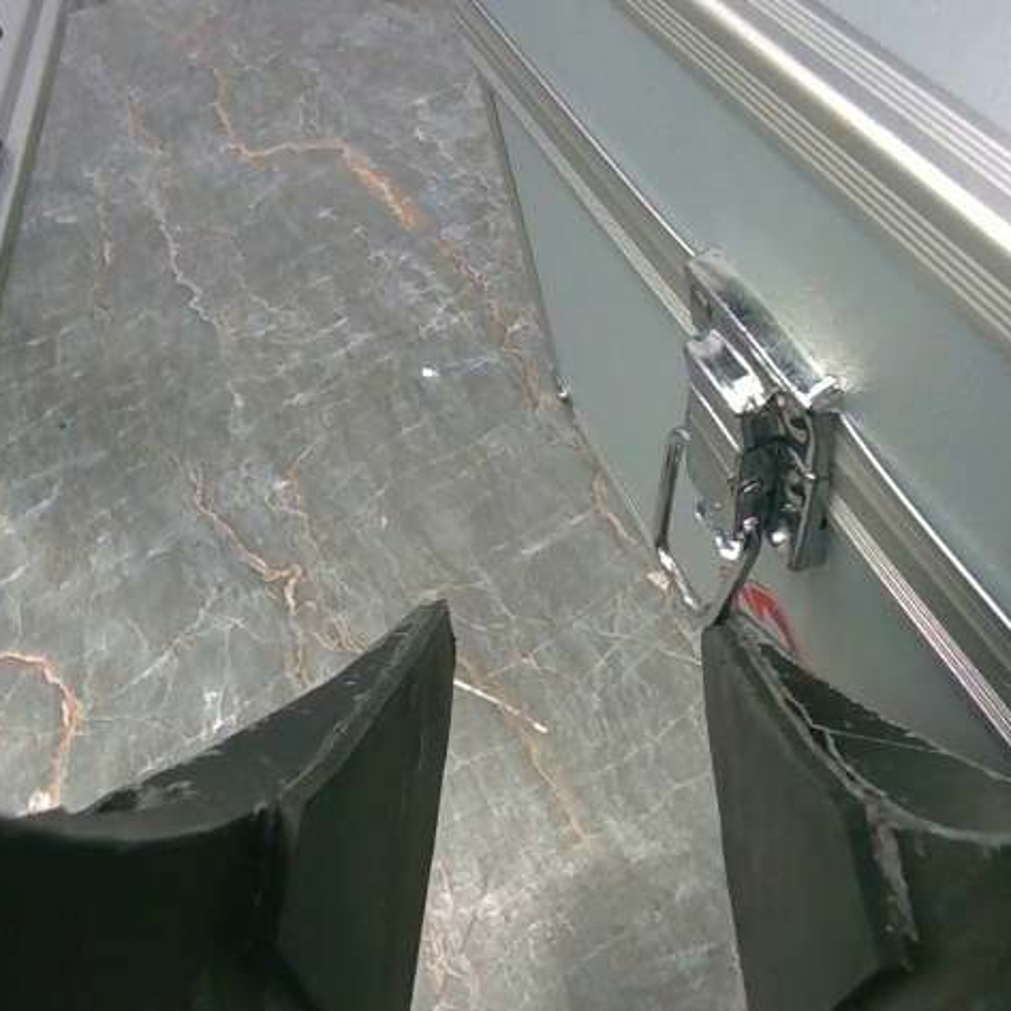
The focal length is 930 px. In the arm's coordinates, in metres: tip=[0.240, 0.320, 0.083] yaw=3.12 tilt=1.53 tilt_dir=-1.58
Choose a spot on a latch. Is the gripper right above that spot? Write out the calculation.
Latch: at (751, 439)
Where the gripper would land: (618, 788)
Gap right in the image ≈ 0.027 m
Gap up in the image ≈ -0.001 m
Image right, in the arm's axes = (cos(yaw), sin(yaw)) = (cos(3.12), sin(3.12)) = (-1.000, 0.022)
Image up, in the arm's axes = (-sin(yaw), cos(yaw)) = (-0.022, -1.000)
Move = gap right * image right + gap up * image up = 0.027 * (-1.000, 0.022) + (-0.001) * (-0.022, -1.000) = (-0.027, 0.002) m
New position = tip + move = (0.240, 0.320) + (-0.027, 0.002) = (0.213, 0.322) m
Distance to move = sqrt((-0.027)^2 + 0.002^2) = 0.027 m
Lined up (within 0.02 m)? 0.027 >= 0.02, so no
